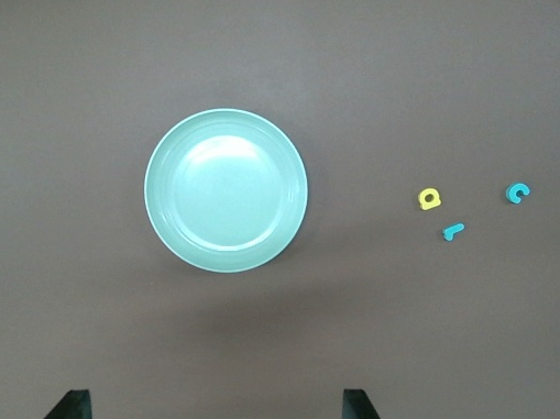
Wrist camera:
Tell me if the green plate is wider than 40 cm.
no

